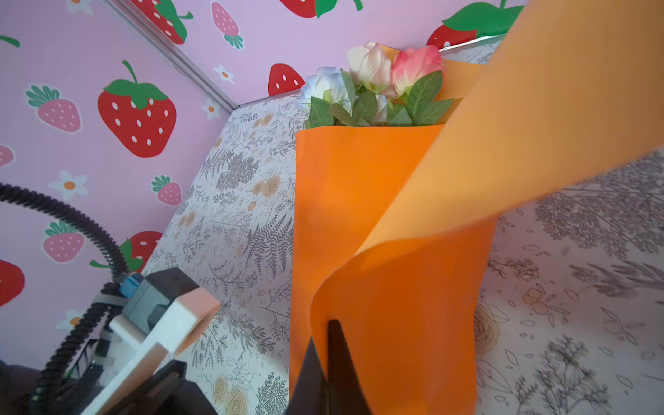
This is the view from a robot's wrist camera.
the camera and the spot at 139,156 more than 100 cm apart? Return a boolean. False
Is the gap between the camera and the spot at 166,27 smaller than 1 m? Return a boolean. True
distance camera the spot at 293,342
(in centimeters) 26.9 cm
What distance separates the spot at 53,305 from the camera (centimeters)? 54.8 cm
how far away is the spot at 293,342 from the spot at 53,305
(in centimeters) 67.5 cm
